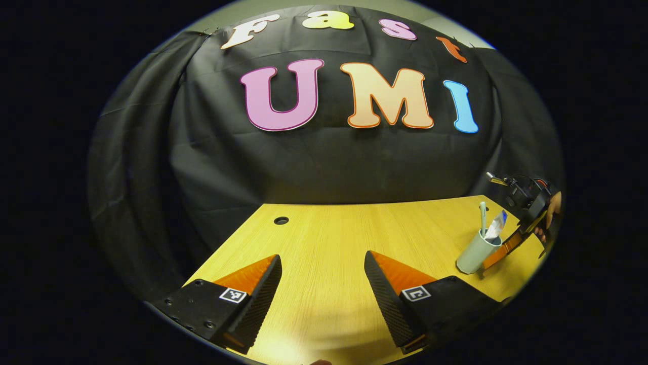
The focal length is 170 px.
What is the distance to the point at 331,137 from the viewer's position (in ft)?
1.717

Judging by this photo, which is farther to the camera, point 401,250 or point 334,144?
point 334,144

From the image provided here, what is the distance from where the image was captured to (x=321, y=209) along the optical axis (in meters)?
0.591

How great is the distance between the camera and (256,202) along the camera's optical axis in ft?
2.010

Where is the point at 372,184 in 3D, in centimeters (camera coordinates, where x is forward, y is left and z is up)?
(59.6, -18.6, 0.5)

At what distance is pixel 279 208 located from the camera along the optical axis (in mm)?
608

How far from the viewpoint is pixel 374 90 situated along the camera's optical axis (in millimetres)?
454

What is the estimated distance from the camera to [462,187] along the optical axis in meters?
0.580

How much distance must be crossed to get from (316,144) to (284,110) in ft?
0.577

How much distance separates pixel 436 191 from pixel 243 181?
81.1cm

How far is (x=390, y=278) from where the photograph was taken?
0.091 metres

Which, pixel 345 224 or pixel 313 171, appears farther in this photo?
pixel 313 171

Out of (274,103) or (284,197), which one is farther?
(284,197)

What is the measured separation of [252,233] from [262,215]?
4.67 inches

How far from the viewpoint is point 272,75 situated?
1.387ft

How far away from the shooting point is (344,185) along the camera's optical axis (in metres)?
0.595

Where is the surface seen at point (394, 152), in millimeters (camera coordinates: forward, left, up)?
(545, -258, 135)

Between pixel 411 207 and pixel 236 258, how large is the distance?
0.624 meters

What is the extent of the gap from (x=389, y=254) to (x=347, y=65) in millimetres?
675

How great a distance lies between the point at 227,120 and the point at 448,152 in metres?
0.887

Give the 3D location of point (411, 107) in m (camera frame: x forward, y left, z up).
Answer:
(0.474, -0.328, 0.328)
